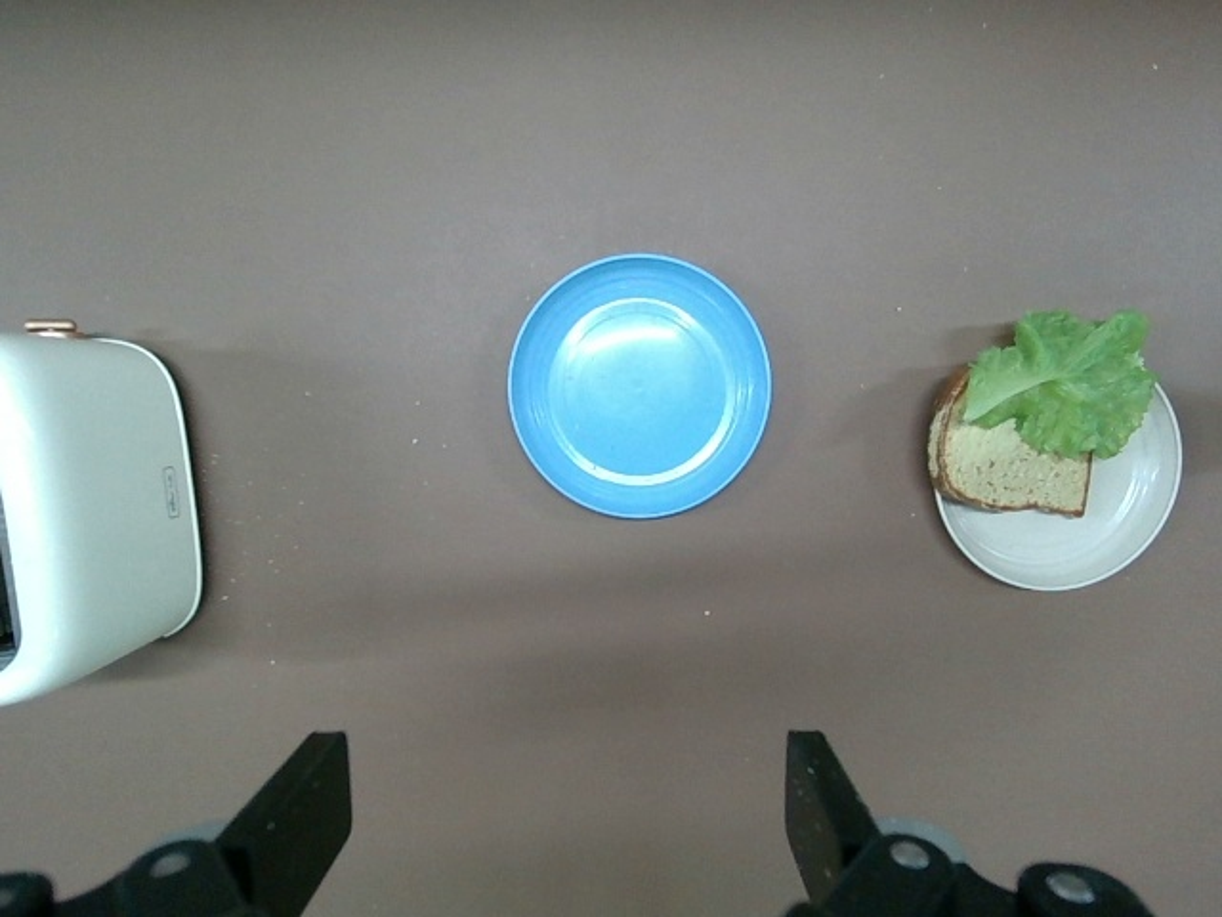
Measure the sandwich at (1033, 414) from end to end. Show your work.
Actual size ≈ 15.5 cm
Endpoints: (932, 414), (1144, 414)
Size in pixels = 1144 - 932 = 212 px
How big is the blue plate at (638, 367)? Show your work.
Actual size ≈ 19.9 cm
Endpoints: (508, 385), (770, 385)
Size in pixels = 770 - 508 = 262 px
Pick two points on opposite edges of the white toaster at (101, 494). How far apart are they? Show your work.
Actual size ≈ 22.3 cm
Endpoints: (101, 339), (101, 667)
Size in pixels = 667 - 339 = 328 px
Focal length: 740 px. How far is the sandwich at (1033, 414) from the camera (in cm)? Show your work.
Depth = focal length · actual size / size in pixels = 740 · 15.5 / 212 = 54.1 cm
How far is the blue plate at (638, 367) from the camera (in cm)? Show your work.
Depth = focal length · actual size / size in pixels = 740 · 19.9 / 262 = 56.2 cm
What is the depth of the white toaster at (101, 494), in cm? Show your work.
Depth = focal length · actual size / size in pixels = 740 · 22.3 / 328 = 50.3 cm
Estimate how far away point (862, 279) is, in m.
0.581
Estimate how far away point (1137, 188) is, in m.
0.580
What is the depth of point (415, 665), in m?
0.599
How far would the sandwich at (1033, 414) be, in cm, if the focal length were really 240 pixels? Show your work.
Depth = focal length · actual size / size in pixels = 240 · 15.5 / 212 = 17.5 cm
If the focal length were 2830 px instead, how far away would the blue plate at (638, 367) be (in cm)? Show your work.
Depth = focal length · actual size / size in pixels = 2830 · 19.9 / 262 = 215.0 cm
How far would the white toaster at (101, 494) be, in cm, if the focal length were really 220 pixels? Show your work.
Depth = focal length · actual size / size in pixels = 220 · 22.3 / 328 = 15.0 cm
